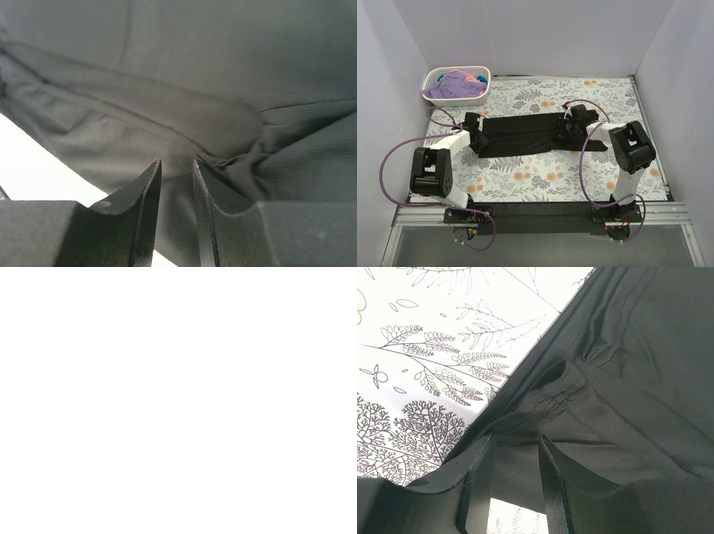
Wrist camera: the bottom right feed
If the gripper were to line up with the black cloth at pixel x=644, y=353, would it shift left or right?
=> Right.
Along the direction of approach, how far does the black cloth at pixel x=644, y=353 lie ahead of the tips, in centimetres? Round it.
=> About 4 centimetres.
